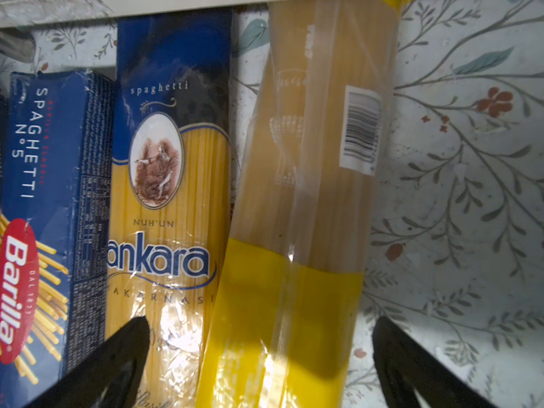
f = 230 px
Please say if the ankara bag seen at (172, 211) is on the left or right of the tool. Left, that's it.
Determine the left-right offset of the narrow blue box seen at (41, 211) from the fingertips. I need it in metres. Round it. About 0.14 metres to the left.
Tell me the end-effector-frame translation to the yellow bag seen at (285, 247). I need it in metres. Round it. 0.01 metres to the right, 0.02 metres up and 0.03 metres forward in the gripper frame.
Up or down from the gripper's aim in the wrist cam: how far to the ankara bag seen at (172, 211), in metres? Round it. A correction of 0.02 metres up.
How far forward must the end effector still travel before its fingertips draw even with the ankara bag seen at (172, 211), in metres? Round it. 0.06 metres or so.
Robot self-check: advance 0.03 metres in gripper direction; still short of the narrow blue box seen at (41, 211)? True or false? true
